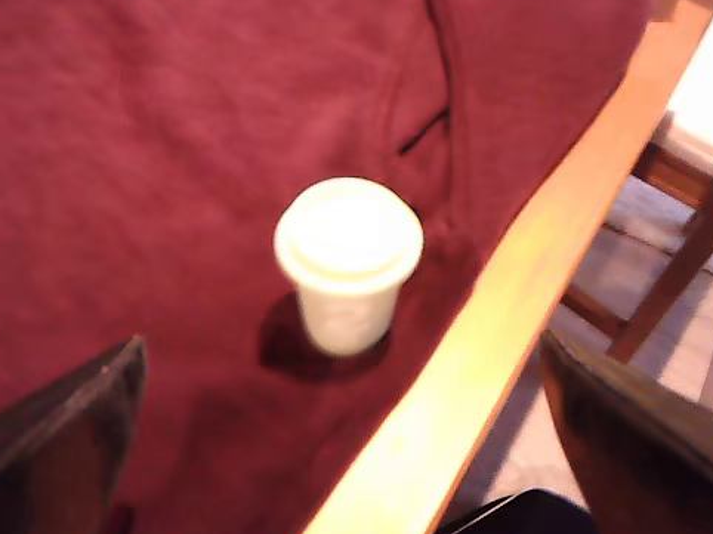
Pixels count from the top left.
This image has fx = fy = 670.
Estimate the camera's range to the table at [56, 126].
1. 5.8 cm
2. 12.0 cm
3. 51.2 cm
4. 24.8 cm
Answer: 4
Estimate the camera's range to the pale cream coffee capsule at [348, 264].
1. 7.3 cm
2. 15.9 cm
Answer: 2
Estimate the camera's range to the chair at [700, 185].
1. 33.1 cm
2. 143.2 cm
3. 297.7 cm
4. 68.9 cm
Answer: 4
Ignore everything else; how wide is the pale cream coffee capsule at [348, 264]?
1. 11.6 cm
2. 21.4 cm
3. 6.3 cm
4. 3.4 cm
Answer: 4
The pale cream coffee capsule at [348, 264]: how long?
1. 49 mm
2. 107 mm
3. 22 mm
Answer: 1
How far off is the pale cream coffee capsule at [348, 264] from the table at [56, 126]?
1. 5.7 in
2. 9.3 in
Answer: 1
